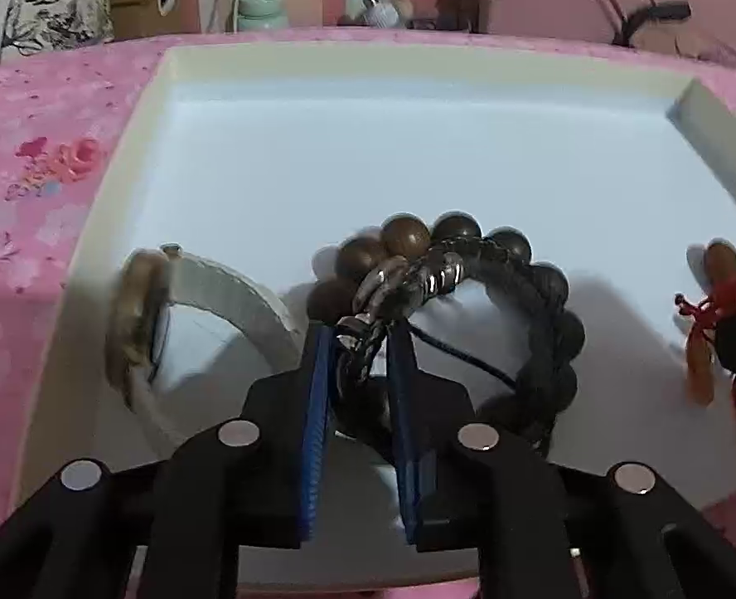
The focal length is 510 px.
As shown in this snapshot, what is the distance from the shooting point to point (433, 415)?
0.09 metres

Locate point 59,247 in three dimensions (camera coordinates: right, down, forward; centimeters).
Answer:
(-12.7, -1.7, 18.2)

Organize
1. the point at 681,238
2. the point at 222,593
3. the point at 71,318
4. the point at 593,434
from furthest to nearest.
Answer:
the point at 681,238 > the point at 593,434 > the point at 71,318 > the point at 222,593

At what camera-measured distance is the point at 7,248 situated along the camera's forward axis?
0.585 ft

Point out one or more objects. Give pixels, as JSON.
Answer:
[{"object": "braided black cord", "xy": [370, 323]}]

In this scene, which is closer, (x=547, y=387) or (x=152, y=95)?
(x=547, y=387)

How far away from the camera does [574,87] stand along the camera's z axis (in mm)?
268

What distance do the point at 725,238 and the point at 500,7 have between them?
0.74 metres

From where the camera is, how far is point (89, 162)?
0.22 metres

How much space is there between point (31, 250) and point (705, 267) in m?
0.30

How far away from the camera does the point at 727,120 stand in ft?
0.80

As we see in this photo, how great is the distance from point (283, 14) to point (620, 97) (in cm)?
75.0

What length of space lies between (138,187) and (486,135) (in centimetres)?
17.1

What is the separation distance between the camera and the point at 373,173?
223mm

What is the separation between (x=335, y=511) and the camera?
0.13 m

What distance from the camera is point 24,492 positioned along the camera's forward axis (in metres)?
0.10

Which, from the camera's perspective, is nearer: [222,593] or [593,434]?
[222,593]

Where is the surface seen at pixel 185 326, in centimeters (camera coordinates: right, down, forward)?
(-6.1, 1.0, 16.6)
